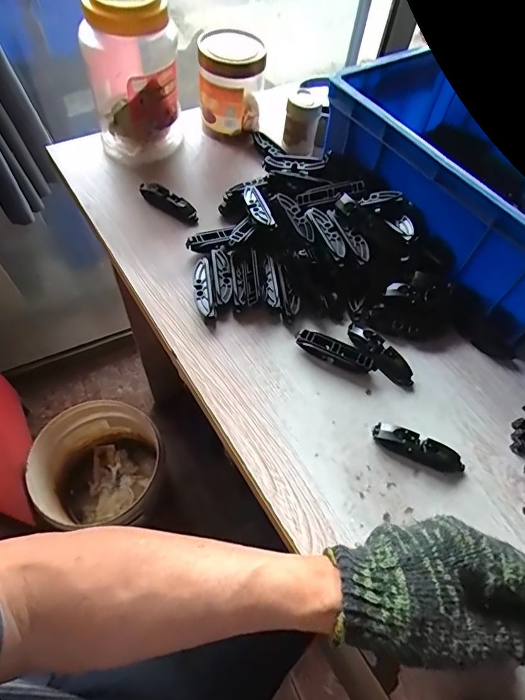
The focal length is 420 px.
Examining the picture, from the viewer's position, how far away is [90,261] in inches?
47.06

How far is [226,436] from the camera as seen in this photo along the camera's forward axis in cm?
36.9

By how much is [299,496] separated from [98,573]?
0.521 ft

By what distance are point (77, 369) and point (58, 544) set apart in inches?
37.91

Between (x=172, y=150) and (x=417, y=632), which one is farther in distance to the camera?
(x=172, y=150)

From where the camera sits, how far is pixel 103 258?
1204mm

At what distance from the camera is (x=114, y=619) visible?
0.875ft

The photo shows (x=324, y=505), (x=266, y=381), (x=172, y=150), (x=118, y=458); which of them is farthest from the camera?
(x=118, y=458)

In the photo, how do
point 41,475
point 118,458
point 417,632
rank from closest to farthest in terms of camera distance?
point 417,632
point 41,475
point 118,458

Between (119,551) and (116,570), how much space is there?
1.2 cm

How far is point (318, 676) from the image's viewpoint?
0.898m

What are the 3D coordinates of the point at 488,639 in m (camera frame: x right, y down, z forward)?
(0.128, 0.164, 0.237)

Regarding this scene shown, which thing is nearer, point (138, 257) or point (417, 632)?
point (417, 632)

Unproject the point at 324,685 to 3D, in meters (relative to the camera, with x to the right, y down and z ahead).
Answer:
(0.132, 0.716, 0.893)

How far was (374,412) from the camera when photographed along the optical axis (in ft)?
1.289

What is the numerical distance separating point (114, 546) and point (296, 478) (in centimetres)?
14.9

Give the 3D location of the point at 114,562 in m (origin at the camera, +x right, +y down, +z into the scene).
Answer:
(-0.099, 0.142, 0.280)

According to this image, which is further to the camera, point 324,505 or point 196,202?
point 196,202

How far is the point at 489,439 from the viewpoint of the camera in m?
0.385

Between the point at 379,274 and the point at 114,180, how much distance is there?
1.263 feet

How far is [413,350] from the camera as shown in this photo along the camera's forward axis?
1.411 ft

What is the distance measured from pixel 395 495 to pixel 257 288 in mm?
231

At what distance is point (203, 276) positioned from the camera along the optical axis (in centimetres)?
44.0
